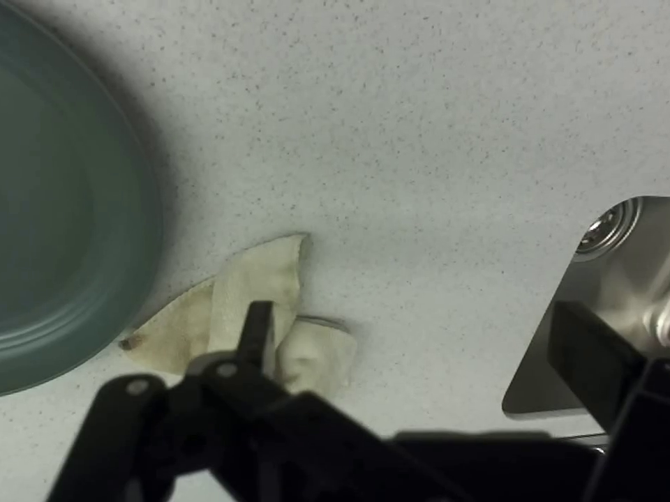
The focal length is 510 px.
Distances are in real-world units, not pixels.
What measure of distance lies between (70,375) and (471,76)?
34.5 centimetres

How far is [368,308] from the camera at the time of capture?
41.0cm

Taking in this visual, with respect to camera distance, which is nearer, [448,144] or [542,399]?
[448,144]

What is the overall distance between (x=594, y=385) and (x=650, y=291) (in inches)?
17.14

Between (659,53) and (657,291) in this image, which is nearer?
(659,53)

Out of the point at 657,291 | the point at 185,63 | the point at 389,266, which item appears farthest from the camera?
the point at 657,291

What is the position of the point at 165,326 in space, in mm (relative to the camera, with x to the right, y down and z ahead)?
(-116, 52, 344)

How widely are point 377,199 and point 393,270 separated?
6.6cm

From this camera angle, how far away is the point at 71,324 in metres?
0.32

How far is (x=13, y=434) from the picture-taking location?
0.38 metres

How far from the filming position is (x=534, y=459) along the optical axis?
9.2cm

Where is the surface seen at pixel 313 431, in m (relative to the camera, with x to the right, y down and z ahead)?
(-0.004, 0.031, 0.088)

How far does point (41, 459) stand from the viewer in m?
0.40

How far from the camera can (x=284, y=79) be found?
0.973 ft

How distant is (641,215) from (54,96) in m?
0.45

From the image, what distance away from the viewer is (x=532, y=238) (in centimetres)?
42.2

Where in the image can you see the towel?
(253,293)

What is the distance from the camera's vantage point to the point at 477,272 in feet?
1.39
